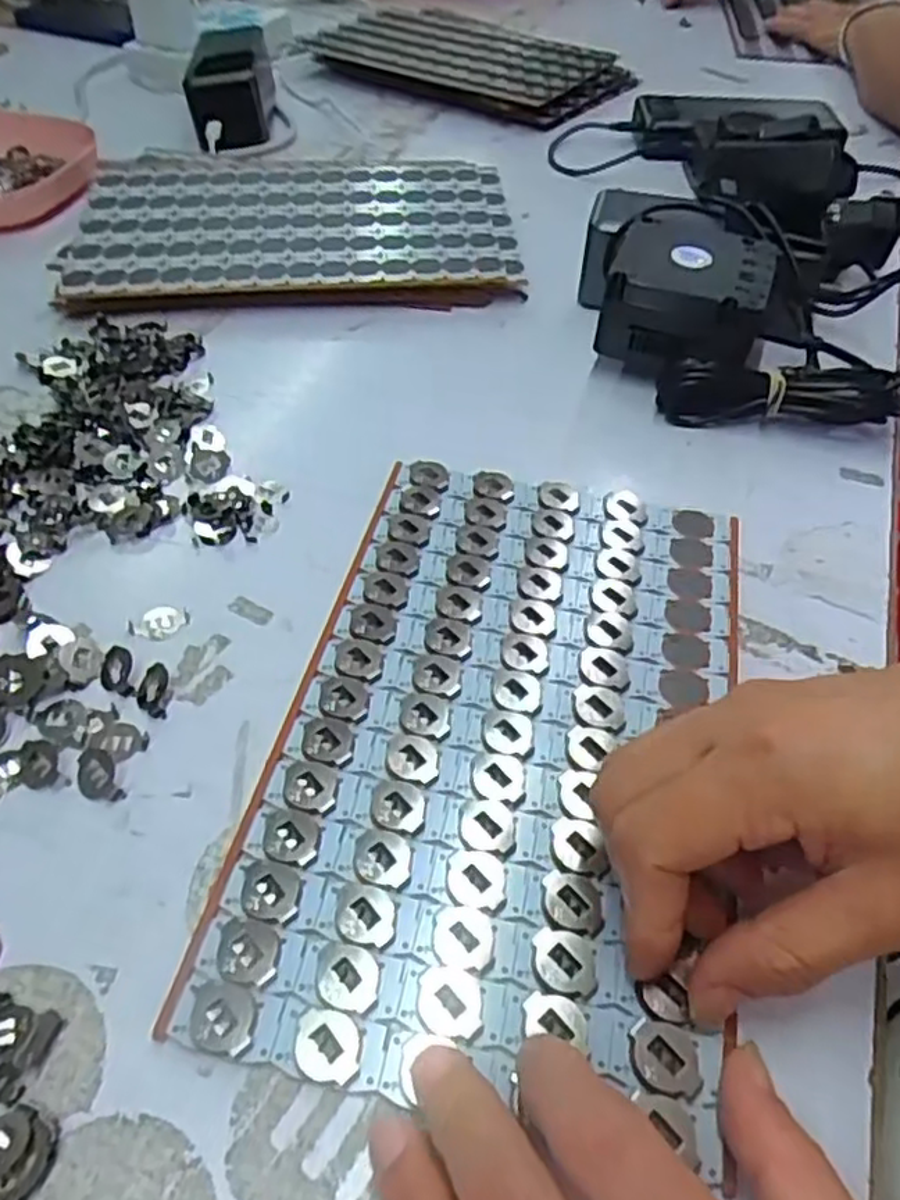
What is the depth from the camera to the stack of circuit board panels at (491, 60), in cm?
73.7
